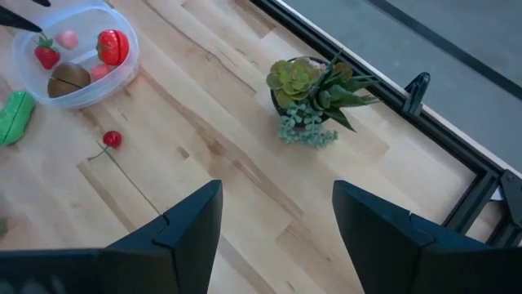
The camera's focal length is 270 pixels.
**From the fingertips, how far forward (along the gripper axis) is the spiky potted plant at [314, 94]?
Options: 50 cm | 24 cm | 11 cm**
24 cm

**What move in the plane normal to the approach direction makes the tool tip face the spiky potted plant at [314, 94] head-on?
Options: 6 cm right; 0 cm up | 6 cm left; 0 cm up**
6 cm right; 0 cm up

